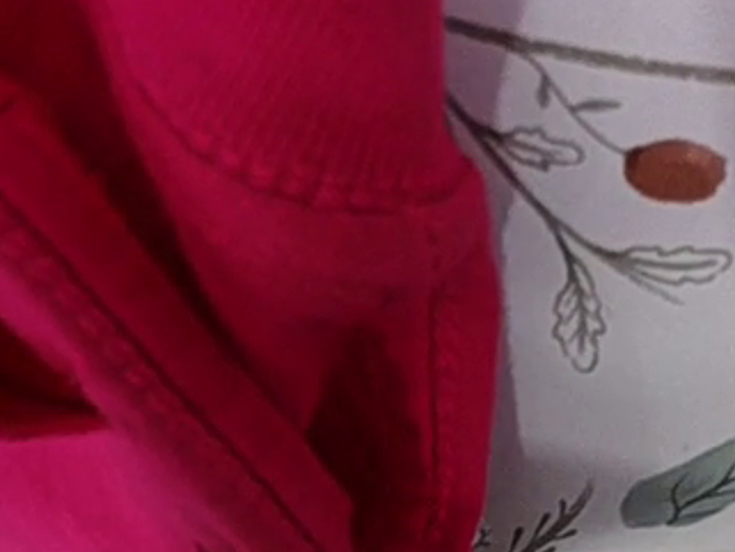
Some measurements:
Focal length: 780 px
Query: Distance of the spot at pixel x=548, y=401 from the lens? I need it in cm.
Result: ~7.6 centimeters.
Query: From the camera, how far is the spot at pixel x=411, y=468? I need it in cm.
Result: ~7.6 centimeters.
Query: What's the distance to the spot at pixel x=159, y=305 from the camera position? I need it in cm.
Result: ~6.2 centimeters.
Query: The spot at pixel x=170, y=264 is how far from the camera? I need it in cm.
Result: ~6.6 centimeters.
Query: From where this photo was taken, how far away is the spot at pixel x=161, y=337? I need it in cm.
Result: ~6.1 centimeters.
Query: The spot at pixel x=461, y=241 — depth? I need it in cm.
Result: ~6.2 centimeters.
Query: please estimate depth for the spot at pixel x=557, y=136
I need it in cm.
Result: ~6.1 centimeters.
